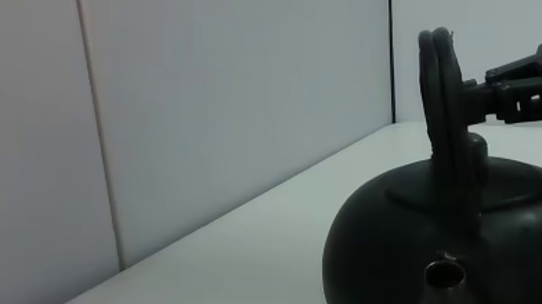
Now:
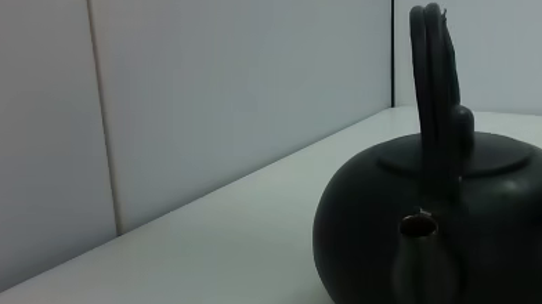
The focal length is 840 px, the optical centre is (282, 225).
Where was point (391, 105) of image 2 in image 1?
[393, 121]
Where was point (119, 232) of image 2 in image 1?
[122, 267]
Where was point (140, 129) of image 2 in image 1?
[139, 160]
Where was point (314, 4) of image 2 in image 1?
[311, 22]
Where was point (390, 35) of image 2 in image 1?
[389, 47]
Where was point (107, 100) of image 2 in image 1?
[104, 133]
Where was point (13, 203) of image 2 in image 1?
[11, 245]
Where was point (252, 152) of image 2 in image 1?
[254, 176]
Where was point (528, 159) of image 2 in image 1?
out of view
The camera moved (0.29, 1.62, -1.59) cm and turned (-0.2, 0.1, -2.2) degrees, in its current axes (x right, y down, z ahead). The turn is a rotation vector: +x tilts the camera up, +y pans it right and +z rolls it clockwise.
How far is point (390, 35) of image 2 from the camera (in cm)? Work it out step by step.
Same point in image 1: (389, 47)
Lens distortion: small
Without the rotation = (389, 47) rotated by (0.2, -0.1, 2.2) degrees = (394, 48)
Disparity in y = 48 − 35 = 13 px
Pixels from centre = 48 − 225 = -177 px
Depth = (focal length × move down − pixels from centre × move ahead) / disparity = (840 × 1.62 − (-177) × (-1.59)) / 13 = (1360.8 − 281.43) / 13 = 1079.37 / 13 = 83.0 cm
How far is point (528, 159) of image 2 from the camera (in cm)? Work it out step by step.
Same point in image 1: out of view, so can't triangulate
Depth by eye ≈ 37.0 cm
